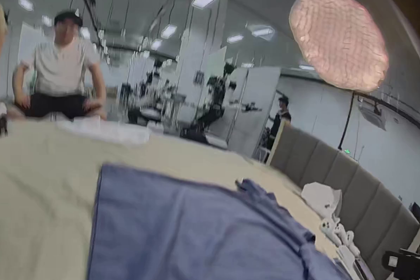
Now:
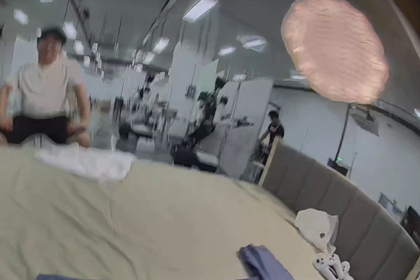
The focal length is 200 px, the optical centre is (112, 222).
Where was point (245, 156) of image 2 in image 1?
[253, 141]
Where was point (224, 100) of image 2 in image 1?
[232, 85]
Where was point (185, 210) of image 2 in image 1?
[203, 171]
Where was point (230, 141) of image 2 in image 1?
[238, 127]
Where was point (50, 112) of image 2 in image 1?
[66, 90]
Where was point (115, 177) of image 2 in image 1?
[137, 143]
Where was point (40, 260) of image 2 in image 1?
[86, 193]
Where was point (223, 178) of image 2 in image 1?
[234, 154]
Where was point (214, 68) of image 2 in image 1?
[222, 55]
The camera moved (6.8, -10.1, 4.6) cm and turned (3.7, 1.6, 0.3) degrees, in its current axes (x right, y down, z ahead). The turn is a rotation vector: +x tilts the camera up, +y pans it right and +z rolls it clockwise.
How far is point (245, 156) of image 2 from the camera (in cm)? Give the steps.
Same point in image 1: (253, 141)
Lens distortion: too large to triangulate
Depth by eye ≈ 250.5 cm
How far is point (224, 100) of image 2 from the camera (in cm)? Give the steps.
Same point in image 1: (232, 85)
Lens distortion: too large to triangulate
Depth by eye ≈ 202.5 cm
